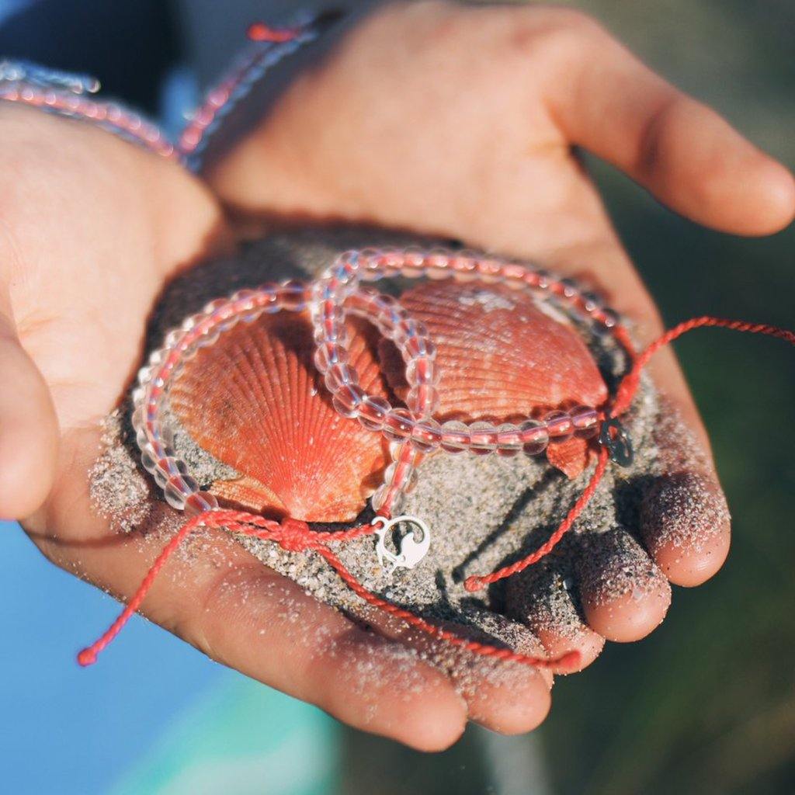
Do you know how wide the silver charm @ column 406, row 543 is in centimeters? About 1.0 centimetres.
Please work out how wide the clear beaded bracelet @ column 423, row 350 is. In centimeters, please. About 6.1 centimetres.
Kindly provide the distance between the clear beaded bracelet @ column 423, row 350 and the silver charm @ column 406, row 543. In centimeters, please. About 3.8 centimetres.
